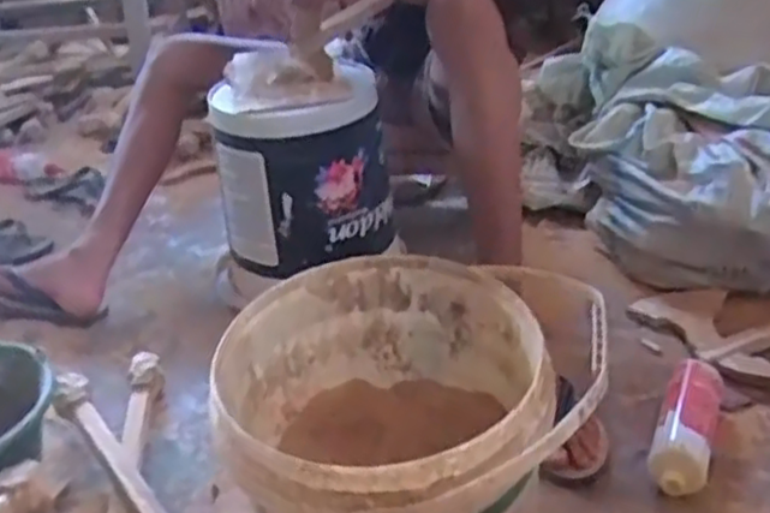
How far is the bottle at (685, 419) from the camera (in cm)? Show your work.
Opposite edges: (698, 359), (672, 495)
Actual size ≈ 17.4 cm
Size in the image = √((698 − 672)² + (495 − 359)²) = 138 px
Focal length ≈ 820 px
Depth = focal length × actual size ÷ size in the image = 820 × 17.4 ÷ 138 = 103.4 cm
